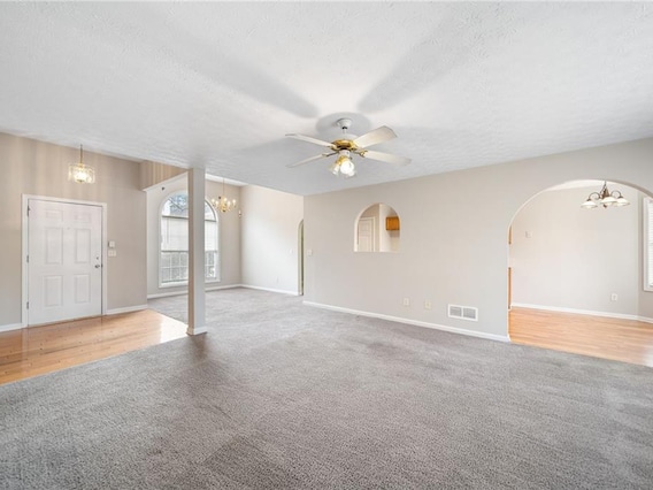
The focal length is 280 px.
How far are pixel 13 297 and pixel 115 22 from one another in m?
5.16

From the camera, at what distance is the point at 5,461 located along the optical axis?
1.74 meters

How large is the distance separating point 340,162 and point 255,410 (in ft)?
7.16

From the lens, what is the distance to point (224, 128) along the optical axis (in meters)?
2.72

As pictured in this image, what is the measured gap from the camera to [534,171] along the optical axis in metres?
3.61

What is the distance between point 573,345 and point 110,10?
5565 millimetres

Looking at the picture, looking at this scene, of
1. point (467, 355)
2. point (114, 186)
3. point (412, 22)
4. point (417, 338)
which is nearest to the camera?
point (412, 22)

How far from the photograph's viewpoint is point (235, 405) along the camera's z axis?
2.33 metres

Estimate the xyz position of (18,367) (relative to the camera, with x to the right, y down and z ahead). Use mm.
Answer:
(-3361, 1341, 3076)

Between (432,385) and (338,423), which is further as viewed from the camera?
(432,385)

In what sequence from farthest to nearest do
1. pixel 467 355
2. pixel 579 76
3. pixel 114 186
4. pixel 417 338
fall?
pixel 114 186
pixel 417 338
pixel 467 355
pixel 579 76

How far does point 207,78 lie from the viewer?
6.27 feet

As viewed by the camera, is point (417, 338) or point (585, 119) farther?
point (417, 338)

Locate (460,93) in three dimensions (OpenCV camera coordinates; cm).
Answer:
(102, -115, 207)

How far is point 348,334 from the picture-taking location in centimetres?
420

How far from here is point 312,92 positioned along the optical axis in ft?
6.74

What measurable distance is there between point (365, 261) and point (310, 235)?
1.51 m

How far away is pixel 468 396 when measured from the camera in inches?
96.2

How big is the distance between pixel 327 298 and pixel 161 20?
5124 millimetres

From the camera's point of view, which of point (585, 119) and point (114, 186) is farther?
point (114, 186)

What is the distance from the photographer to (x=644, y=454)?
1.73 metres

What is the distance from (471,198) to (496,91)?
2.30m

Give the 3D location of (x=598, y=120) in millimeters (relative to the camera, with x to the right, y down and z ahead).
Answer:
(2523, -1155, 2505)
